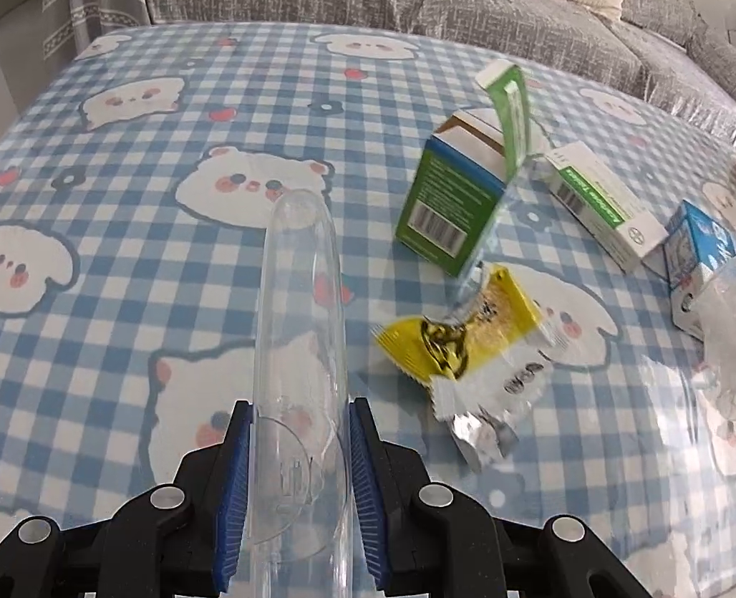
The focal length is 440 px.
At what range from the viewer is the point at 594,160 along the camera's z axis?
32.6 cm

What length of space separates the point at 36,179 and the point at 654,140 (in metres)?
0.665

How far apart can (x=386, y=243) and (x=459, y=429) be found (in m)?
0.129

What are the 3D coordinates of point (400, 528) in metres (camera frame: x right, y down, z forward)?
(0.007, 0.040, 0.070)

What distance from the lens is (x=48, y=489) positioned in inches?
5.83

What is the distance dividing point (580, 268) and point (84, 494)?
322 mm

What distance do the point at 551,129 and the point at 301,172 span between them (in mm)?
269

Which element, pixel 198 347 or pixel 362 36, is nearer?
pixel 198 347

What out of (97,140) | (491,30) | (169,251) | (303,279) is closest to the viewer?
(303,279)

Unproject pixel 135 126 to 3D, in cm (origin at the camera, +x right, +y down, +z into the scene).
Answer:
(-18.4, -14.4, 30.4)

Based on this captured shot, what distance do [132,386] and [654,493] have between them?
29.0 centimetres

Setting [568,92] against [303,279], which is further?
[568,92]

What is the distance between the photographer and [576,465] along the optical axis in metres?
0.201

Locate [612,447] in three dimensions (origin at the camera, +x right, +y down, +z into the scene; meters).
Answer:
(0.140, 0.080, 0.210)

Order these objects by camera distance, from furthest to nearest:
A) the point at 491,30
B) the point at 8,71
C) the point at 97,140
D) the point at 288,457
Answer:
1. the point at 8,71
2. the point at 491,30
3. the point at 97,140
4. the point at 288,457

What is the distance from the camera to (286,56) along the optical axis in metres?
0.402

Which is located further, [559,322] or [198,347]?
[559,322]

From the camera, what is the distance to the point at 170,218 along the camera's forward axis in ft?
0.822

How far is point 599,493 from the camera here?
7.62 inches

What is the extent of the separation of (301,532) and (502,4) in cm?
112.7

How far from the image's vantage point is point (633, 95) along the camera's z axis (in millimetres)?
985

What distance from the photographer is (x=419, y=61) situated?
17.04 inches

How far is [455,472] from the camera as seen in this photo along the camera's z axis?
191 millimetres
